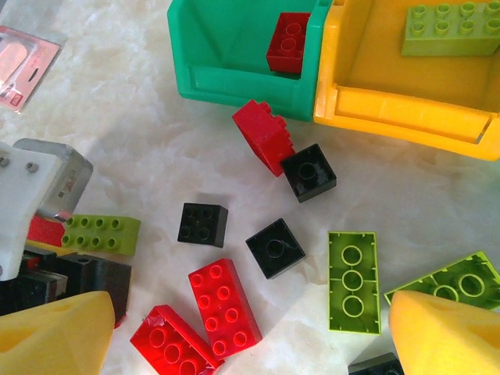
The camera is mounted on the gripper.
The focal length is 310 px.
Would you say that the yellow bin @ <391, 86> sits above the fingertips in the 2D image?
Yes.
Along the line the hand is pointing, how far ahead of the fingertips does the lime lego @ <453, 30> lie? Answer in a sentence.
Only counting the approach direction, the lime lego @ <453, 30> is forward of the fingertip plane by 7.3 inches.
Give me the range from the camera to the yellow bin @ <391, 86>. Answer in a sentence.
Seen from the camera, the yellow bin @ <391, 86> lies at a depth of 9.6 inches.
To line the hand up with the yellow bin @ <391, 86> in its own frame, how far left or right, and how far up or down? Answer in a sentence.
Aligning the claw with the yellow bin @ <391, 86> in the gripper's frame takes 4.5 inches to the right and 1.6 inches up.
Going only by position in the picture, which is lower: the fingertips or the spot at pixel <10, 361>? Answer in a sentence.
The spot at pixel <10, 361> is lower in the picture.
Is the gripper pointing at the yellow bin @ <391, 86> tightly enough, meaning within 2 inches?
No.
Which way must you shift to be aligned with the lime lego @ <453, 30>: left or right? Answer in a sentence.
Relative to the gripper, the lime lego @ <453, 30> is on the right.
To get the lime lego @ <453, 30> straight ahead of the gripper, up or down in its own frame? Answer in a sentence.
In the end effector's frame, the vertical direction toward the lime lego @ <453, 30> is up.
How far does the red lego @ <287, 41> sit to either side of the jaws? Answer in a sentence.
The off-center distance of the red lego @ <287, 41> from the gripper centerline is 1.3 inches to the right.
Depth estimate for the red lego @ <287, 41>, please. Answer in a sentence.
By my estimate, the red lego @ <287, 41> is 10.2 inches from the camera.
